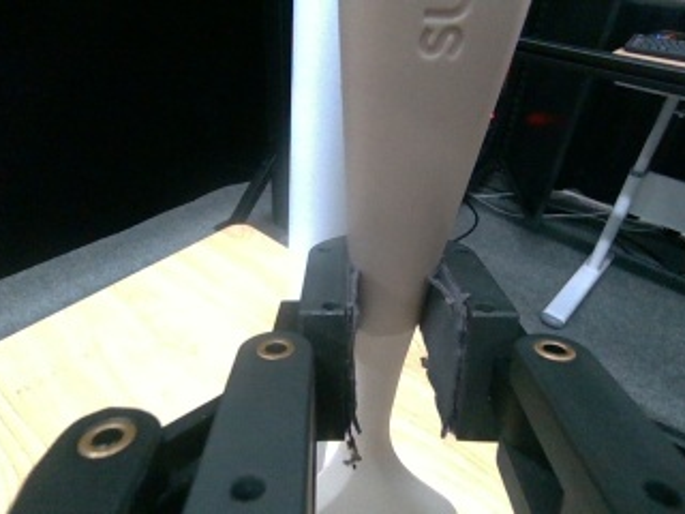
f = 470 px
1. how far the surface at x=236, y=150 from the surface at x=399, y=114
1: 2.59 meters
2: 1.77 meters
2
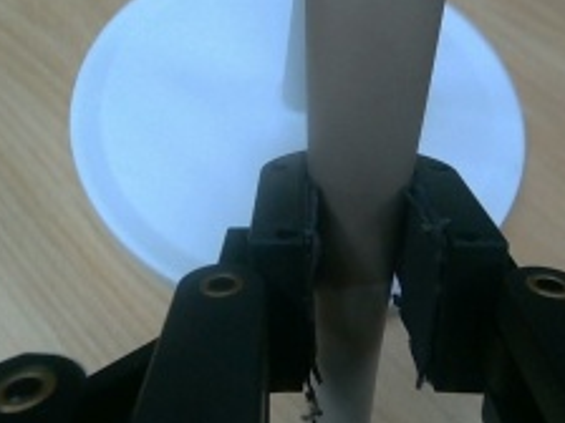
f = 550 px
2. how far the surface at x=29, y=192 from the surface at x=447, y=348
1: 0.21 meters
2: 0.05 meters
3: 0.10 meters
4: 0.03 meters
1
